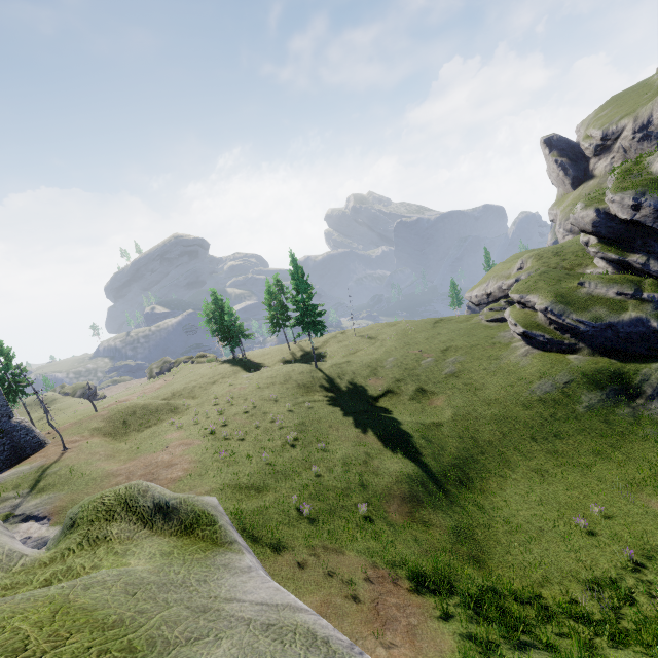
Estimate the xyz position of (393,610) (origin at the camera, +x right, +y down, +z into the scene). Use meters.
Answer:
(2.48, 10.84, 12.68)

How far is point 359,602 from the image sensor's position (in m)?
12.8

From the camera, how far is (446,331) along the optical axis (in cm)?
4603

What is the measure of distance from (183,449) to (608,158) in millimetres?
71034

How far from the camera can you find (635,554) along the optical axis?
51.0 feet

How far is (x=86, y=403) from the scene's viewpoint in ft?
208

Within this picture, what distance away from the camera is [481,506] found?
68.5 feet

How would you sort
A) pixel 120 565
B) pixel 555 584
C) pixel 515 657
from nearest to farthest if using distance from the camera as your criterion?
pixel 120 565 < pixel 515 657 < pixel 555 584

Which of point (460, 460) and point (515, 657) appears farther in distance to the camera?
point (460, 460)

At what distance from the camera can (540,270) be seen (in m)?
37.7

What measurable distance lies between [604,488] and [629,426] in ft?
21.2

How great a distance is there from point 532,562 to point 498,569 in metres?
1.73

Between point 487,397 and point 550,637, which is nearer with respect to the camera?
point 550,637

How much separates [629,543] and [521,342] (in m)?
22.1

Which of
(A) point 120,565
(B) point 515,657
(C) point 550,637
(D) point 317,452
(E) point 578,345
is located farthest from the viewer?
(E) point 578,345

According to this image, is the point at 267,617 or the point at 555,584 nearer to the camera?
the point at 267,617

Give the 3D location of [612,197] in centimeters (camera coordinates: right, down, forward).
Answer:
(2438, -1128, 2831)

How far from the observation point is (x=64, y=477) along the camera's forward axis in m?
23.6

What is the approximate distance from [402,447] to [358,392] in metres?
10.6

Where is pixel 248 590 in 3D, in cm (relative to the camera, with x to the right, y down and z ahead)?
(-66, 213, 268)

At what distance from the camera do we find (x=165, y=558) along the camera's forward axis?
292 cm

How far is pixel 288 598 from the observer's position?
2729 mm

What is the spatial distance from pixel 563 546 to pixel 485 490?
17.9 ft
